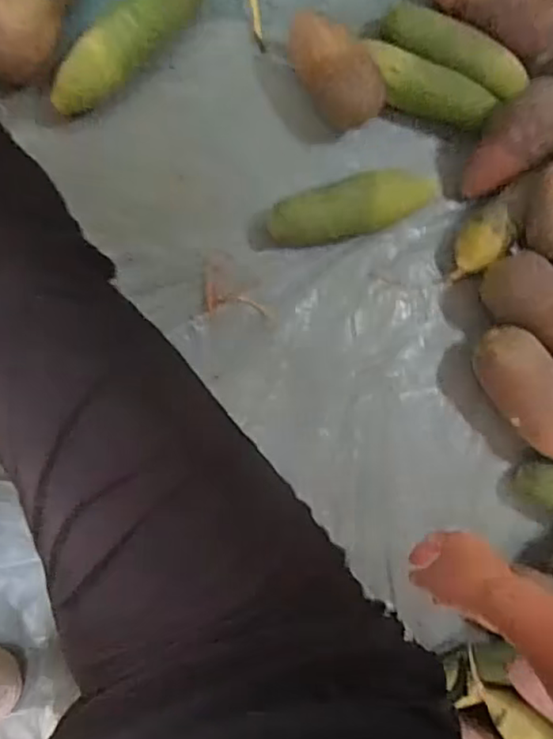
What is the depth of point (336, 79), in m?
0.647
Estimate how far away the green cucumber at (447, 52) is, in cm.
71.3
